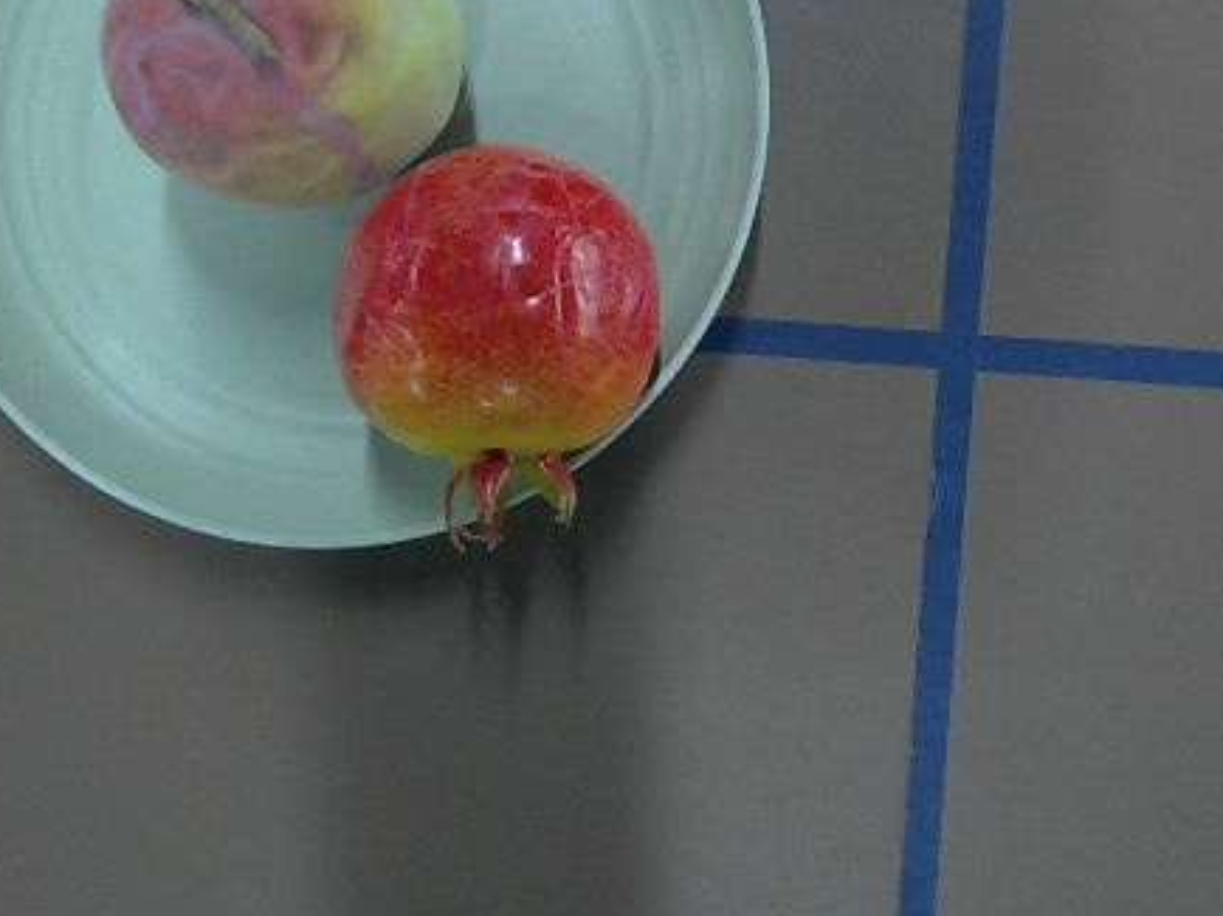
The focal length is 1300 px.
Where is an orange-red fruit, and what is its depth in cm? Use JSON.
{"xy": [500, 280], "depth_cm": 28.5}
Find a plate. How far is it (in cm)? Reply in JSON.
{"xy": [136, 317], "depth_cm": 35.8}
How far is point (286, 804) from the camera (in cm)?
36.3
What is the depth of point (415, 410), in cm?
29.4
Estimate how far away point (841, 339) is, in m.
0.359
